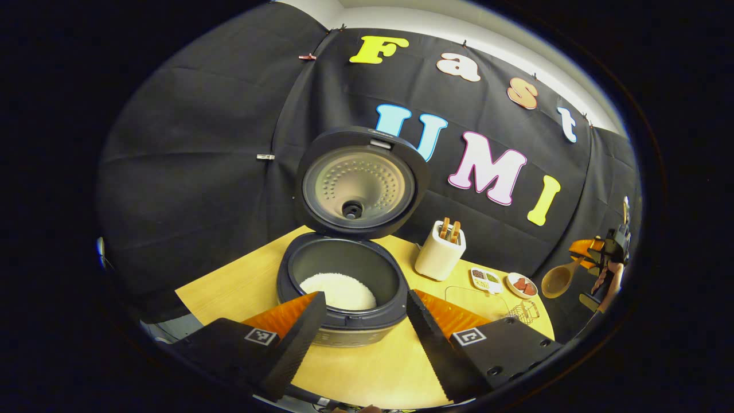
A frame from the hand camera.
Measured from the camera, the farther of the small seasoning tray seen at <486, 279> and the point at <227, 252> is the point at <227, 252>.
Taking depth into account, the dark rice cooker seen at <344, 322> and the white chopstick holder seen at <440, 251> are forty-one centimetres apart.
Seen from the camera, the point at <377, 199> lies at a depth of thirty-five centimetres.
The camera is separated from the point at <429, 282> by fifty-four centimetres.
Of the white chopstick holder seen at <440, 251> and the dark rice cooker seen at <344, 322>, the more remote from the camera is the white chopstick holder.
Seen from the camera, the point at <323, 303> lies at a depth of thirteen centimetres.
